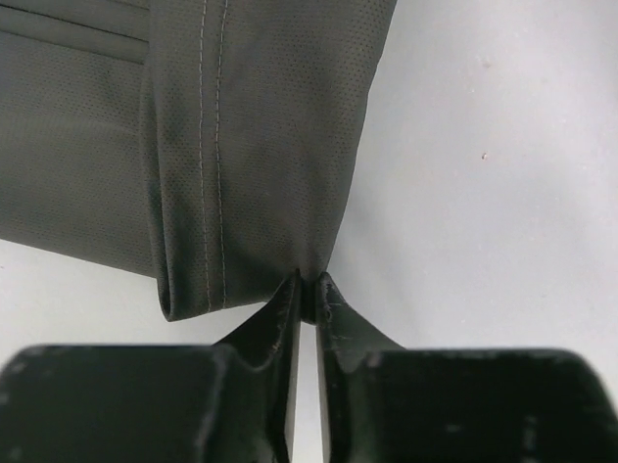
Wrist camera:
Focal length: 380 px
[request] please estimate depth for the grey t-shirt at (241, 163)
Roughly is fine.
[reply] Close to 14 centimetres.
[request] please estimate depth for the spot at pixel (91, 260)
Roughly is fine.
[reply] Close to 15 centimetres.
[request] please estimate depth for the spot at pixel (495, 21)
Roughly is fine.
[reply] Close to 12 centimetres.
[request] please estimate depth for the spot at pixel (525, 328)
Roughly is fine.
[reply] Close to 15 centimetres.
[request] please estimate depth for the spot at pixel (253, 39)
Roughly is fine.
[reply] Close to 13 centimetres.
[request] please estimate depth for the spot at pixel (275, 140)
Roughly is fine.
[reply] Close to 14 centimetres.
